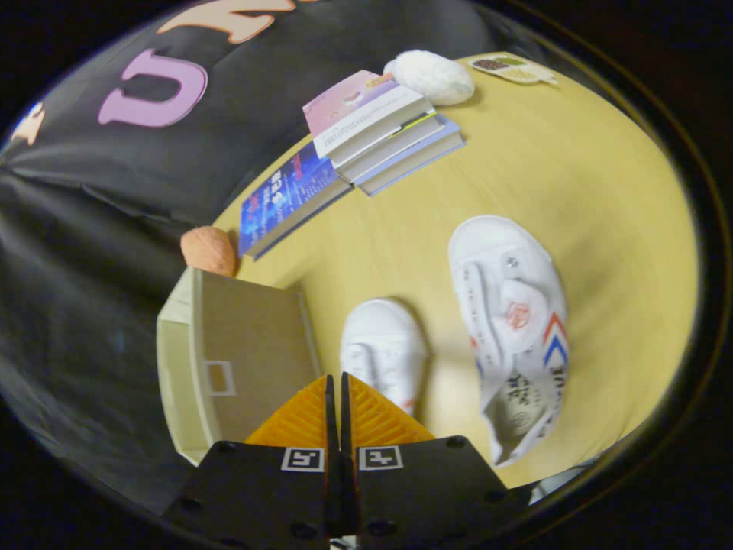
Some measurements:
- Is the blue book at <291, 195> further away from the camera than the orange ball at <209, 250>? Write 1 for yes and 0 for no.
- 0
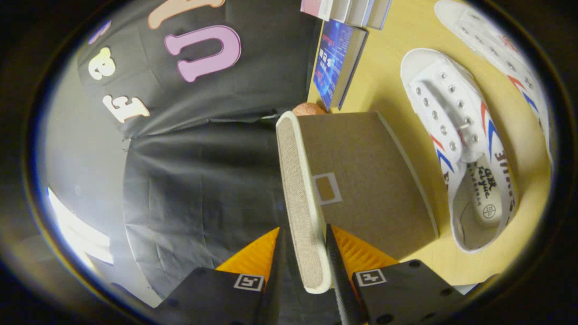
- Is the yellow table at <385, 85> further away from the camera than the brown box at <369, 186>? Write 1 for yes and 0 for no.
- 1
